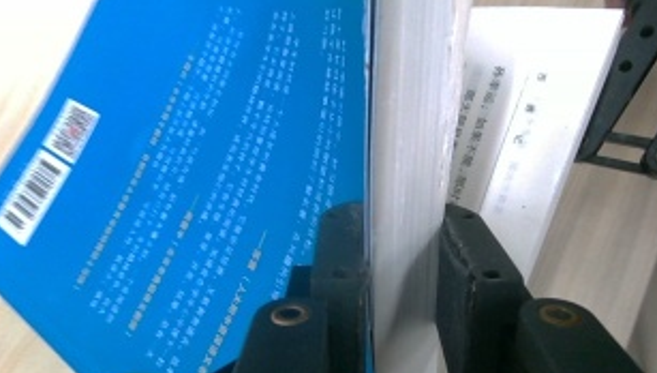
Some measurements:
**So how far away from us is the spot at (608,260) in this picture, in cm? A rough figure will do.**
Around 22 centimeters.

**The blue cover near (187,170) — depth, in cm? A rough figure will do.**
Depth: 25 centimeters.

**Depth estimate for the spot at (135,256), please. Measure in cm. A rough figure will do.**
Roughly 24 centimeters from the viewpoint.

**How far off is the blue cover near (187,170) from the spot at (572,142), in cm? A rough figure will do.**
The distance is about 18 centimeters.

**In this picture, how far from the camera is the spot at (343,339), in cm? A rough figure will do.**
Estimated at 8 centimeters.

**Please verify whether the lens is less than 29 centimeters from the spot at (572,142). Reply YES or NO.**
YES

